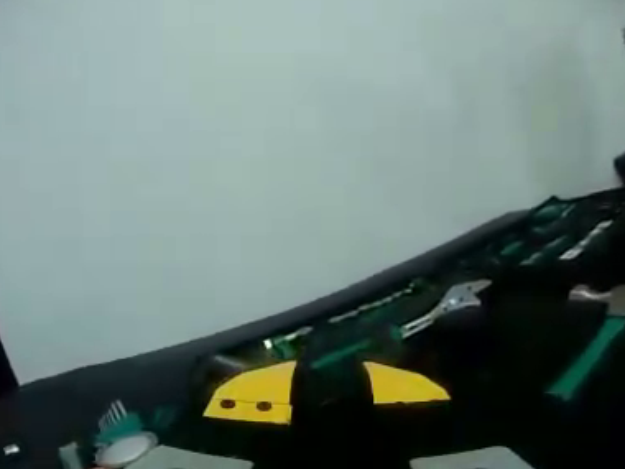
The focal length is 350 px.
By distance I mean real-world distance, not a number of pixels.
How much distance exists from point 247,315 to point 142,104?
0.45m

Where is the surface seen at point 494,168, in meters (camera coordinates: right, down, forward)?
(0.450, -0.158, 0.769)

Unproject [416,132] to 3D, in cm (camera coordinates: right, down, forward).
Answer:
(22.9, -22.2, 71.8)

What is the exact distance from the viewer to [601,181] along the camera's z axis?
0.90 metres

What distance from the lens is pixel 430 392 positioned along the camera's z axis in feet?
0.27

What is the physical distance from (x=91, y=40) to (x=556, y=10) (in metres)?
1.54

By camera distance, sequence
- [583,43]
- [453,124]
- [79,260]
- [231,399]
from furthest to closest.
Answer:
[583,43] → [453,124] → [79,260] → [231,399]

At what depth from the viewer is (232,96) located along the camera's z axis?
624mm

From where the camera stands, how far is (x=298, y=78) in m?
0.66

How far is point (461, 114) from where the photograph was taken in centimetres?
75.1

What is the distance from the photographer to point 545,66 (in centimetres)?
84.8

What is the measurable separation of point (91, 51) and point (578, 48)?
62.21 inches

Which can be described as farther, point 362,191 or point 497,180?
point 497,180

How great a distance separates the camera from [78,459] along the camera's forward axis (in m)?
0.18

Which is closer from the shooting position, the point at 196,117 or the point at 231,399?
the point at 231,399

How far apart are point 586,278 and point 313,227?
50.7cm

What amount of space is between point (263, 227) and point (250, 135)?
175 millimetres

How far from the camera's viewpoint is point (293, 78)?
65.5 cm

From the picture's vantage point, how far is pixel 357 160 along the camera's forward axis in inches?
26.78

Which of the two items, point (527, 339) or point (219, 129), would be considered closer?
point (527, 339)

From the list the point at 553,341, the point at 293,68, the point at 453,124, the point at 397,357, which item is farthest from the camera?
the point at 453,124

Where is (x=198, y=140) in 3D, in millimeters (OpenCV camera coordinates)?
(-214, -171, 606)

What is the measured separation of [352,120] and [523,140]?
20.13 inches
